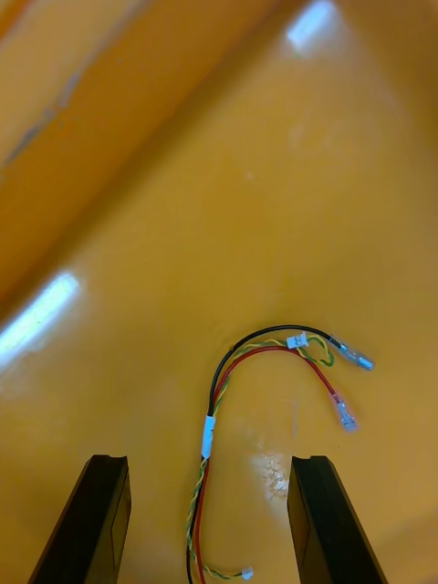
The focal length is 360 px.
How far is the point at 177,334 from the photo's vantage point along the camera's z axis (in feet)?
0.539

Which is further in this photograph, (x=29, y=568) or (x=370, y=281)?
(x=29, y=568)

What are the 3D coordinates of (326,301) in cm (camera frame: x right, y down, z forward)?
(5.0, 0.4, 15.7)

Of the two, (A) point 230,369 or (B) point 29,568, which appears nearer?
(A) point 230,369

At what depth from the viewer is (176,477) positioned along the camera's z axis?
18.7cm

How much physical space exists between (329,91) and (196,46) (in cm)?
5.5

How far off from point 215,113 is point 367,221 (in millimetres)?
74

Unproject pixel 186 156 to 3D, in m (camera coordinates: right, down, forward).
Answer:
(-0.010, -0.054, 0.143)

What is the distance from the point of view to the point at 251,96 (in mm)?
136

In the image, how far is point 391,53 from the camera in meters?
0.130

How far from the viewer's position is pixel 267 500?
18.8 centimetres

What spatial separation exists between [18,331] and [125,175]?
89mm

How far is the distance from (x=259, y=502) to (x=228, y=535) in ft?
0.094

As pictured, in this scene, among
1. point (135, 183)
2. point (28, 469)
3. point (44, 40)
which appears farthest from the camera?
point (28, 469)

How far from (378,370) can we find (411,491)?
73mm

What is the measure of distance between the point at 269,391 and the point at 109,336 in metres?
0.079

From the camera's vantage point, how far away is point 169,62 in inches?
4.10

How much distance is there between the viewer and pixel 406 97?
0.440ft

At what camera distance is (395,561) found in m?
0.196

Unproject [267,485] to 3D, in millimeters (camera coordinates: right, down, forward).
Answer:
(29, 101, 186)

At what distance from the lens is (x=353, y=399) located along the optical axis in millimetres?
170

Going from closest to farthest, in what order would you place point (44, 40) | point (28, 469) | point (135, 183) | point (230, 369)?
point (44, 40)
point (135, 183)
point (230, 369)
point (28, 469)

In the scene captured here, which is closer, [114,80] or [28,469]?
[114,80]
